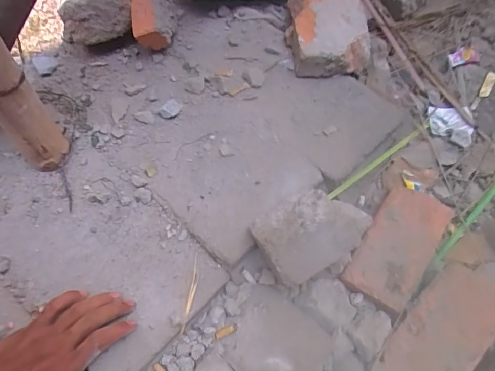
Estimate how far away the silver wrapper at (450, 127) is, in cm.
60.4
